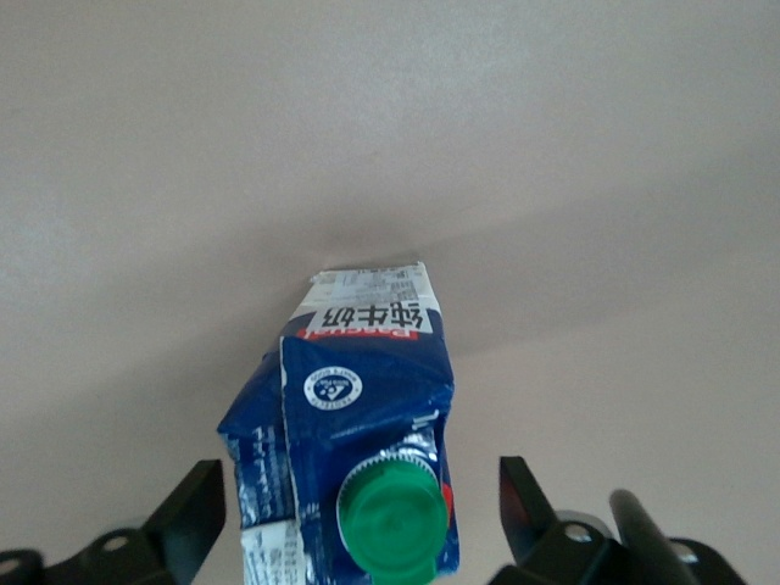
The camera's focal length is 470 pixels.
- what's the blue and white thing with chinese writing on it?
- it's a milk carton.
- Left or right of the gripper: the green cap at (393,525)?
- Right
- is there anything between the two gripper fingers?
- yes, there is
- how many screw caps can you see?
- just one
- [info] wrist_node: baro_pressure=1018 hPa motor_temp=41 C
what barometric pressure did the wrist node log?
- it logged a pressure of 1018 hPa.
